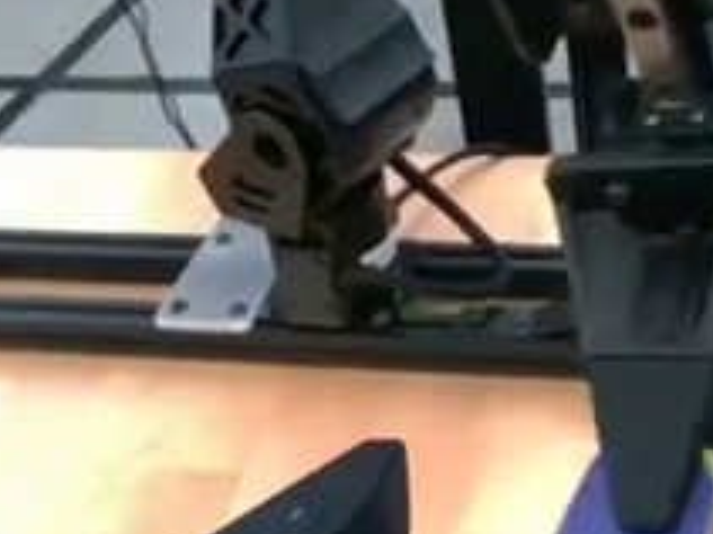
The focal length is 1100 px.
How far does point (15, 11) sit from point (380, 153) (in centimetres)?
291.6

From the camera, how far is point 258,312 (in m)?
0.526

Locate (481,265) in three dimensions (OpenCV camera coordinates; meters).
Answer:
(0.061, -0.001, 0.521)

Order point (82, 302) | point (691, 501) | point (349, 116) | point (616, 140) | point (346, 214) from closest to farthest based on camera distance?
point (691, 501), point (616, 140), point (349, 116), point (346, 214), point (82, 302)

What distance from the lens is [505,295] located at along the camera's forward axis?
0.505 m

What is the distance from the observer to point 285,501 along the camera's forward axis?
0.092 m

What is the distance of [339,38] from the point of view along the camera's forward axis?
44.7cm

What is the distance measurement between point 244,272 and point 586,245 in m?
0.335

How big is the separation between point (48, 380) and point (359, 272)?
0.536ft

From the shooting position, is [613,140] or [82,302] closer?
[613,140]

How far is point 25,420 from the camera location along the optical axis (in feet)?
1.754

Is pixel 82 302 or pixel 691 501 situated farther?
pixel 82 302

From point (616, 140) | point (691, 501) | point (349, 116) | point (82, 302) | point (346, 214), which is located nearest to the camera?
point (691, 501)

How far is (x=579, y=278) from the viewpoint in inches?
8.86

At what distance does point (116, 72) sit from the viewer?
9.196ft

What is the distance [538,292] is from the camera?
0.501 meters

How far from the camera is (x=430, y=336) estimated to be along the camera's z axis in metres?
0.496

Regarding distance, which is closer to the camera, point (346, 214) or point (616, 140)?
point (616, 140)

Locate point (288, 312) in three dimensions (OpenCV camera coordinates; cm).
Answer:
(-2.8, 2.1, 51.7)

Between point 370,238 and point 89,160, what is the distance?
0.847 feet

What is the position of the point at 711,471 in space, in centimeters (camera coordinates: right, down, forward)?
(6.9, 4.0, 20.4)

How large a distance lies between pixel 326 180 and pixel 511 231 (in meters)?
0.136

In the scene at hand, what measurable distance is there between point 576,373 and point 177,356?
0.629ft
